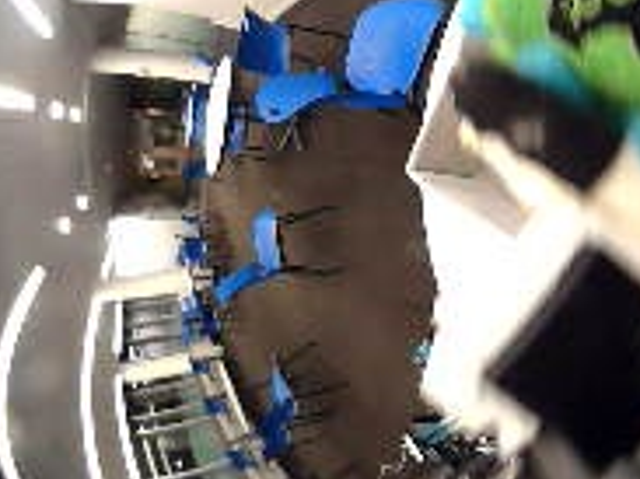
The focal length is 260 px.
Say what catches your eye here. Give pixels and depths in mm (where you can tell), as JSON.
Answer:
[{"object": "container", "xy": [459, 145]}, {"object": "dark floor", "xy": [344, 295], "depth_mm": 2129}]

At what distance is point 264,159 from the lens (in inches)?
122.87

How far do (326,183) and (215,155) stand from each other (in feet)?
3.026

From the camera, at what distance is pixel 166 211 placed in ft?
25.338

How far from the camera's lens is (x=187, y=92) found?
5935mm

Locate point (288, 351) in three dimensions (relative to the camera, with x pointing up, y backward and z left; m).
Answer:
(-1.351, -3.201, 0.425)

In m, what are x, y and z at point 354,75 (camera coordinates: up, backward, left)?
(0.701, -0.993, -0.116)

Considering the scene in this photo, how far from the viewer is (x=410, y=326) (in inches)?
62.25

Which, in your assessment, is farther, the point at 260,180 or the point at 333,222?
the point at 260,180

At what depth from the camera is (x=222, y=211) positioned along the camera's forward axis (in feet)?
17.226

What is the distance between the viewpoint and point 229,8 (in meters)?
3.041

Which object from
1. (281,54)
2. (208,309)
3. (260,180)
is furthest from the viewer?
(208,309)

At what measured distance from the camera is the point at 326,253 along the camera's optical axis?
2273 millimetres

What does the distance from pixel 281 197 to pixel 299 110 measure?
7.535 feet

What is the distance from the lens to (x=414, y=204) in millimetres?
1466

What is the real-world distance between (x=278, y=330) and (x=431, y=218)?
328.1 cm

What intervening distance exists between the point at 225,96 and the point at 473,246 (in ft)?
6.635

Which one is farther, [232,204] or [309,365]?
[232,204]
